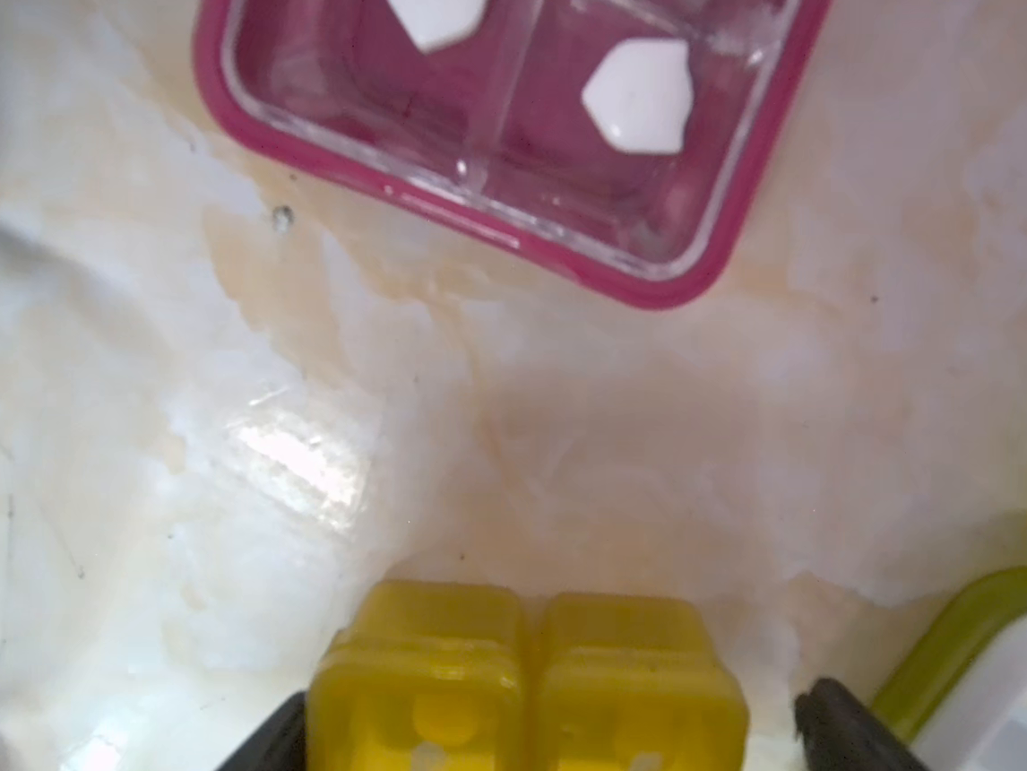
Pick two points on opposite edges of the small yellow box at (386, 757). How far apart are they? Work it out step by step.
Physical size ≈ 2.7 cm
Edge pixels: (307, 757), (522, 757)
Apparent size = 522 - 307 = 215 px
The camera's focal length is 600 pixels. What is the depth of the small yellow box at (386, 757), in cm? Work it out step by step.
Depth = focal length · physical size / apparent size = 600 · 2.7 / 215 = 7.5 cm
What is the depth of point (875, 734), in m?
0.084
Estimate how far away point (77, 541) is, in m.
0.098
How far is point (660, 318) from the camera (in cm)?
9.3
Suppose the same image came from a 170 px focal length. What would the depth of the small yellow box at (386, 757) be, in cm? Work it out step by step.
Depth = focal length · physical size / apparent size = 170 · 2.7 / 215 = 2.1 cm
